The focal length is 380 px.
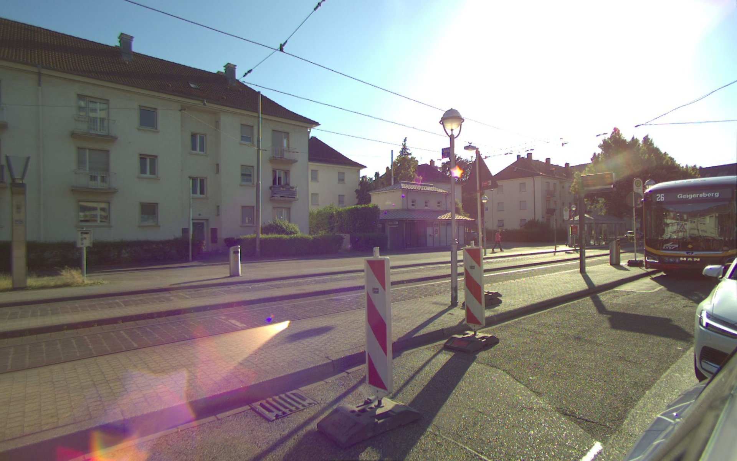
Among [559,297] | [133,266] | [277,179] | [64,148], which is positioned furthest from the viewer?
[277,179]

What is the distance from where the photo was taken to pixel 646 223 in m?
13.0

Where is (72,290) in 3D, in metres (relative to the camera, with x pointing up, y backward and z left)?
(-1.66, -10.30, 7.87)

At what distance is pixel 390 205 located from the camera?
3661cm

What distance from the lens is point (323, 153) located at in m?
50.5

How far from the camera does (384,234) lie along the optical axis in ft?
101

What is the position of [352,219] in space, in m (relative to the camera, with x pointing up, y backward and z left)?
(0.49, -32.30, 0.96)

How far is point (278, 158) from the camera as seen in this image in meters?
28.8

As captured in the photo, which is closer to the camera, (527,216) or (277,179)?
(277,179)

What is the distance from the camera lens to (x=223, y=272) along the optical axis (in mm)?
15438

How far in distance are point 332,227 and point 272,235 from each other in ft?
35.3

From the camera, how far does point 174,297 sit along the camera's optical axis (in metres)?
9.74

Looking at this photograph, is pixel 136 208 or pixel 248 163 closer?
pixel 136 208

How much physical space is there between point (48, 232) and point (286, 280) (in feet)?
53.5

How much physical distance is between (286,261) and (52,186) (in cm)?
1313

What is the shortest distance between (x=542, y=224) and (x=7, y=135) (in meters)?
55.0

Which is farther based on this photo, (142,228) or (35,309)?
(142,228)

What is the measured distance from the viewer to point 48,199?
805 inches

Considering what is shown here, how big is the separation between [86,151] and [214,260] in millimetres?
9481

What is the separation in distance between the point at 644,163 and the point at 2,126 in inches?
2327

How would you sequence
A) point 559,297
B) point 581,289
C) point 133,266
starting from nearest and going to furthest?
point 559,297 < point 581,289 < point 133,266

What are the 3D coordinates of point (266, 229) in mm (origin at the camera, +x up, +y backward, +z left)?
(-204, -25962, 6615)

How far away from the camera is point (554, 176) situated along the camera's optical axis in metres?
62.8
